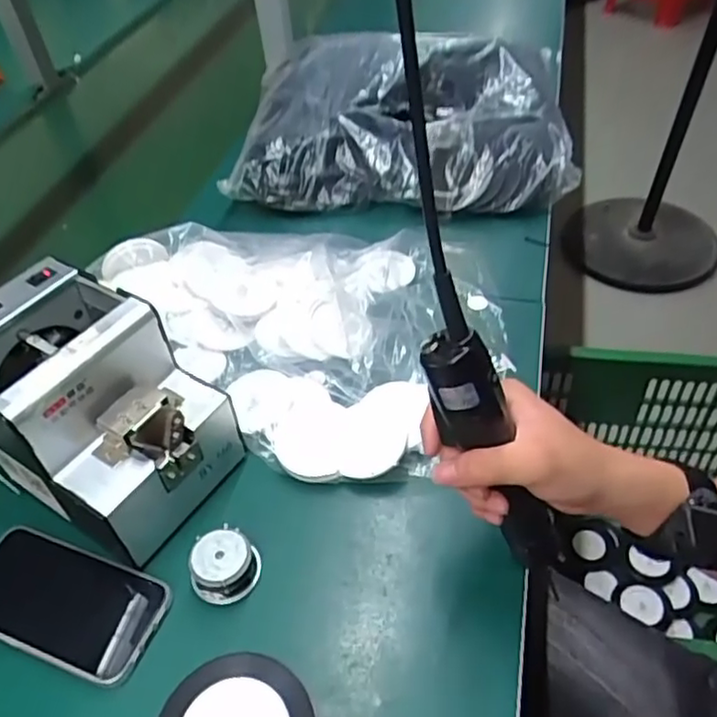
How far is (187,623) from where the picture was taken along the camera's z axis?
1.481 ft

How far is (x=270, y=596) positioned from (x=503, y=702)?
0.563 ft

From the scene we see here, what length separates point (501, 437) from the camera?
39.4 cm

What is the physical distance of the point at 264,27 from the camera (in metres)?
0.97

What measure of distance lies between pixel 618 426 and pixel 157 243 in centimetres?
86.3

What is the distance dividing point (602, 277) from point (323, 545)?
1581 mm

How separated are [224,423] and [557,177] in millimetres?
498

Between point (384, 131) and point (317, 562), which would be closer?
point (317, 562)

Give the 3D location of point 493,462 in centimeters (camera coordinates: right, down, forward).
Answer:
(7.9, 6.1, 38.2)

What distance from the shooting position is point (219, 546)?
1.530 ft

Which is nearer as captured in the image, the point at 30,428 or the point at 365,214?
the point at 30,428

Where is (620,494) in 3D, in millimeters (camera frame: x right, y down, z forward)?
(163, 85, 406)

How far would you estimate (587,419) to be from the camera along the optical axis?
3.754ft

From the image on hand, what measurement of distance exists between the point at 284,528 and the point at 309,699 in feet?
0.41

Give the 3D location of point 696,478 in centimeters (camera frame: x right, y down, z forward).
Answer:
(22.6, 8.0, 43.5)

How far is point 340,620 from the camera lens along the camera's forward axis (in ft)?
1.49

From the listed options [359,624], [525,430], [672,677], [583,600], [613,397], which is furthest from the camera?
[613,397]

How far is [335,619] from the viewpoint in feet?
1.49

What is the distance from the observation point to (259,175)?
76.8cm

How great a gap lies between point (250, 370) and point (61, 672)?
27.0 cm

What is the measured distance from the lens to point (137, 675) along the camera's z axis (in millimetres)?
425

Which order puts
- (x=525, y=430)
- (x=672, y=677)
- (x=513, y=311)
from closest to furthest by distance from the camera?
(x=525, y=430) → (x=672, y=677) → (x=513, y=311)

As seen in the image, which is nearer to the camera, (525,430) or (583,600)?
(525,430)
